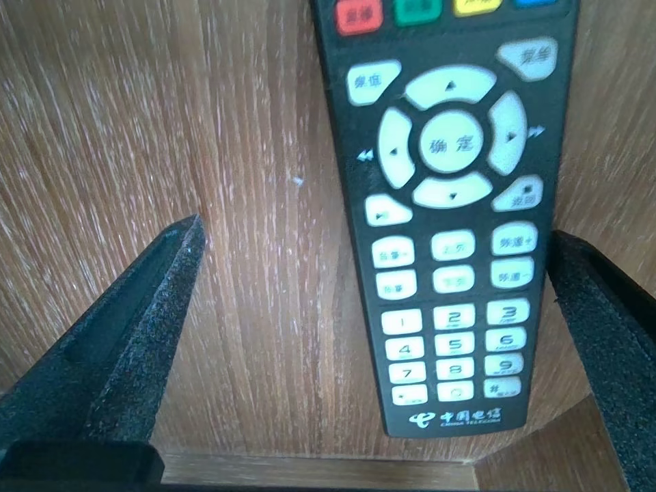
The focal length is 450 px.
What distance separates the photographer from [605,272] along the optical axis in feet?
0.32

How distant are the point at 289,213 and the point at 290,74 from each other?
4.0cm

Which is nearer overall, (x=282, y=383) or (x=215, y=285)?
(x=215, y=285)

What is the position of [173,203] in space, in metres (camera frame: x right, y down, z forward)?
(-0.045, -0.012, 0.132)

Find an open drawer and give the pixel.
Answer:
[108, 136]

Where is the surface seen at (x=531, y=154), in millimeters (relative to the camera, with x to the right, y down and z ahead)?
(45, -20, 96)

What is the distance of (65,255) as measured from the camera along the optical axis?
14.6 cm

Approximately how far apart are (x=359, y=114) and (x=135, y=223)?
0.08m

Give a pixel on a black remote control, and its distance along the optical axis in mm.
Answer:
(451, 225), 107 mm

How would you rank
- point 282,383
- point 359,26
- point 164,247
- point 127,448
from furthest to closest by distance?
1. point 282,383
2. point 164,247
3. point 359,26
4. point 127,448

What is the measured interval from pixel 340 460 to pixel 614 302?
17.0 cm

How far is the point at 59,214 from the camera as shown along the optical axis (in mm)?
135

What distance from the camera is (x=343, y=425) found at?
0.20 meters

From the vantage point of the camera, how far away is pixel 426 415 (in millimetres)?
151

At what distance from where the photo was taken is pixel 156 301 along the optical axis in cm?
9.4

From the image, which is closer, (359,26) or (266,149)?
(359,26)

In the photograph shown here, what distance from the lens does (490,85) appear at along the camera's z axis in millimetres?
89

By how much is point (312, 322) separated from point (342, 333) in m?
0.01

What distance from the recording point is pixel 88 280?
0.15 metres
